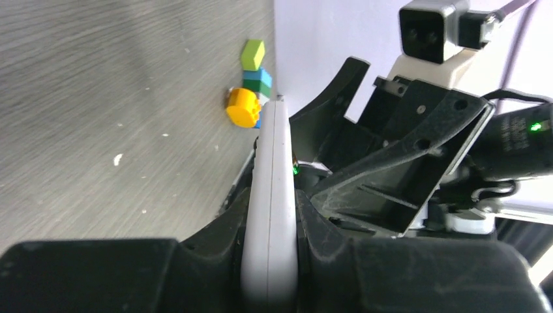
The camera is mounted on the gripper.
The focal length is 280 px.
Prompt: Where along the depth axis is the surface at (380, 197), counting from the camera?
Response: Maybe 190 mm.

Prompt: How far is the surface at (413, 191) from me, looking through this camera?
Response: The surface at (413, 191) sits about 187 mm away.

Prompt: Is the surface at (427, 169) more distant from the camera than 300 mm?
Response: No

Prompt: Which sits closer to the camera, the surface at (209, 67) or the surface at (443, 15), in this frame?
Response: The surface at (443, 15), it seems.

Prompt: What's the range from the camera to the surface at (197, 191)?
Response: I'd estimate 363 mm.

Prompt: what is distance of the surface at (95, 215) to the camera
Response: I'd estimate 208 mm.

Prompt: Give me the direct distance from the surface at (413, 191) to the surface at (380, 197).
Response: Just about 22 mm.

